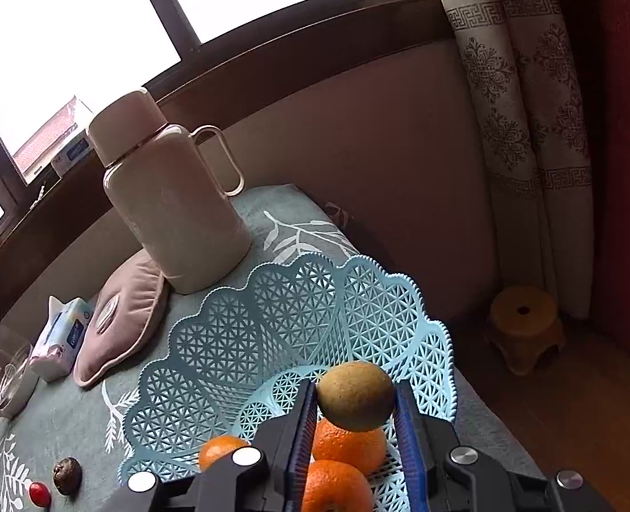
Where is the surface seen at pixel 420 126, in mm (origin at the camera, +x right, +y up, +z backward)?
(222, 289, -707)

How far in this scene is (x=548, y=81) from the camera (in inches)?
20.92

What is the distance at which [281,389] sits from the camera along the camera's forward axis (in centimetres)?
23.3

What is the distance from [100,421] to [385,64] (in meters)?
0.750

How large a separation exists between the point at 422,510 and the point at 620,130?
0.844 meters

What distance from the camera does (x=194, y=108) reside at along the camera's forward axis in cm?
56.5

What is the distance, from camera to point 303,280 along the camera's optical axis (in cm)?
25.0

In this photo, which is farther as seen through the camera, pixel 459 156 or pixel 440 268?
pixel 440 268

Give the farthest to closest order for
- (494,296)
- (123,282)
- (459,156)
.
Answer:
1. (494,296)
2. (459,156)
3. (123,282)

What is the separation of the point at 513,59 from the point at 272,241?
1.898 ft

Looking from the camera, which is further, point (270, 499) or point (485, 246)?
point (485, 246)

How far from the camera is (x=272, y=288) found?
0.849 ft

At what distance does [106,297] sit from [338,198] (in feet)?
1.589

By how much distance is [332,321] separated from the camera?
0.784ft

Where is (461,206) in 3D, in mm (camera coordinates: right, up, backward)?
(365, 134, -827)

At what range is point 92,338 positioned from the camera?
1.254ft

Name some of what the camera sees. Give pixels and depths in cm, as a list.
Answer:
- pale blue lattice basket (220, 352): 25.6 cm

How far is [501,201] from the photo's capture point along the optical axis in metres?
0.777
